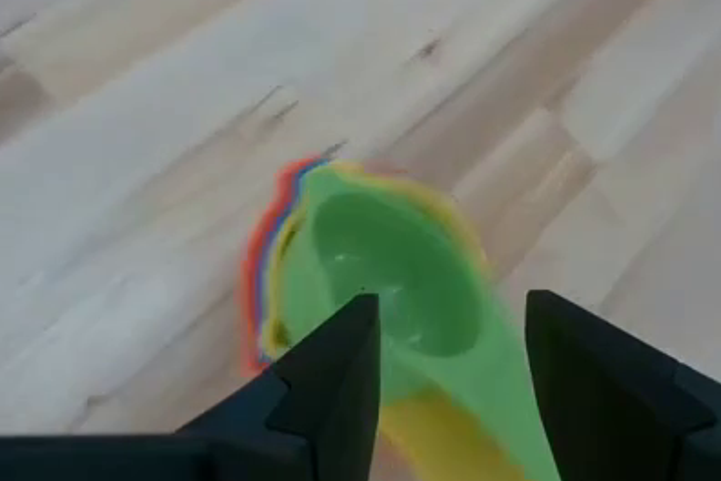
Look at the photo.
Operator: Is the green measuring cup left or right of the gripper, and by how much?
Robot: 20 mm to the left
Operator: Along the gripper's pointing direction, would the green measuring cup lie beyond a 40 mm advance? Return a boolean.
Robot: true
